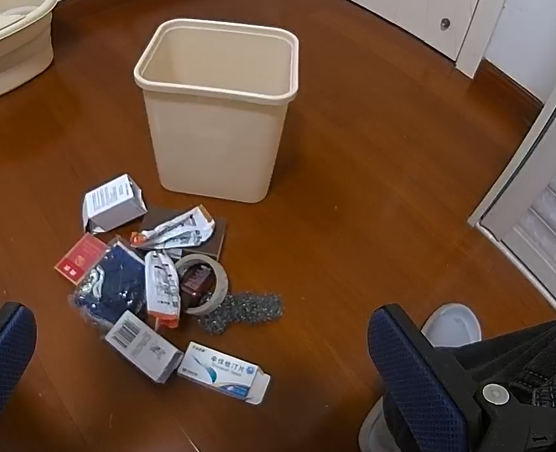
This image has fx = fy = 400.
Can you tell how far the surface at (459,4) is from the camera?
112.2 centimetres.
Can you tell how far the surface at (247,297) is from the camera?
68.4 centimetres.
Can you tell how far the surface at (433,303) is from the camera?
73.1 centimetres.
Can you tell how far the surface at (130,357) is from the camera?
57.8 centimetres.
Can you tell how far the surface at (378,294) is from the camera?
72.7 centimetres.
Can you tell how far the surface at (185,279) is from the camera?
67.9 centimetres.
